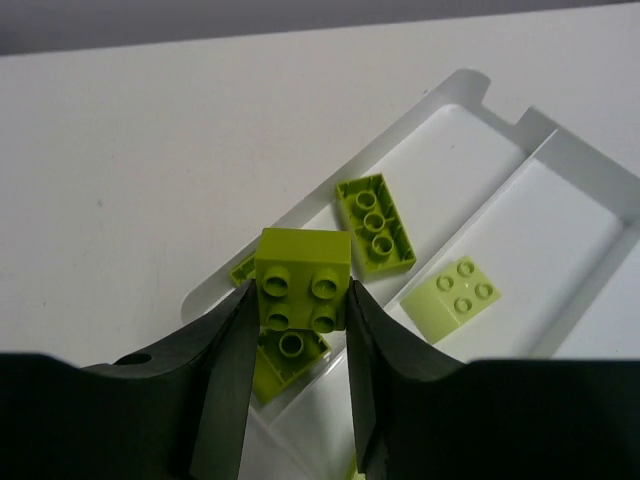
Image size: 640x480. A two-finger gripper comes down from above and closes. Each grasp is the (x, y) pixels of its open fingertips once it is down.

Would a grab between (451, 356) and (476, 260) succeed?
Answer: Yes

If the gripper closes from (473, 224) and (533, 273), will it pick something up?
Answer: No

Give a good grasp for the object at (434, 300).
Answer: [[431, 253], [451, 359]]

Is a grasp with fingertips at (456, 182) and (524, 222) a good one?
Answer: Yes

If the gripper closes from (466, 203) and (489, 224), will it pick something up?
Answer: Yes

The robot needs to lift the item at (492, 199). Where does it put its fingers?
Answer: [[445, 191], [521, 224]]

